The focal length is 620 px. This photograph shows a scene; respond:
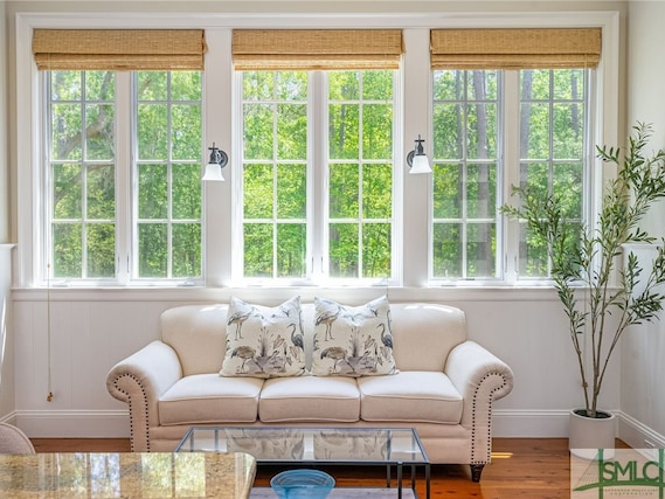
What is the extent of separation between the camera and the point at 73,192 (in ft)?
14.1

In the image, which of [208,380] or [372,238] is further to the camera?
[372,238]

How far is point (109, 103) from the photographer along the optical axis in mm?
4278

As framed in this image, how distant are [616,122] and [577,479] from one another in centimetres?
235

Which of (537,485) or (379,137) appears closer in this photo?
(537,485)

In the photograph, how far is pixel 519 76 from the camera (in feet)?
14.1

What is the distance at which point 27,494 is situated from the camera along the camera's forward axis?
3.73ft

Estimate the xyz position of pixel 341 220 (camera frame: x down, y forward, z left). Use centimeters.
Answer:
(-20, 435, -6)

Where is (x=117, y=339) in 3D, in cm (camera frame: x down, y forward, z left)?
(61, 418, 146)

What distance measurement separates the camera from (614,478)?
8.36ft

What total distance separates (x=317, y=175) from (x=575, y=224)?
6.02 ft

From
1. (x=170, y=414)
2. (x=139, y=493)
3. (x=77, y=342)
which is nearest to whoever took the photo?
(x=139, y=493)

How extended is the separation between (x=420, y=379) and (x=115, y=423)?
2.09 m

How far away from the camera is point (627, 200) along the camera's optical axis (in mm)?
4137

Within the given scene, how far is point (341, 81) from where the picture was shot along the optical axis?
4.33 m

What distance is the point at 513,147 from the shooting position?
14.2 ft

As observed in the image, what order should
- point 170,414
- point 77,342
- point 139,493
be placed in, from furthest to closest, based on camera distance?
point 77,342
point 170,414
point 139,493

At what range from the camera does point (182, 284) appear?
14.1 ft

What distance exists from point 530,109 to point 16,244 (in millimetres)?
3639

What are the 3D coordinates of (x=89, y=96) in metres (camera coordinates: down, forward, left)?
(-1.07, 4.28, 1.69)

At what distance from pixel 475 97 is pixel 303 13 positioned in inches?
51.7

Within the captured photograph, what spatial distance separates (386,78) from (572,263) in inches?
70.0

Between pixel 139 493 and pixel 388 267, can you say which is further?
pixel 388 267
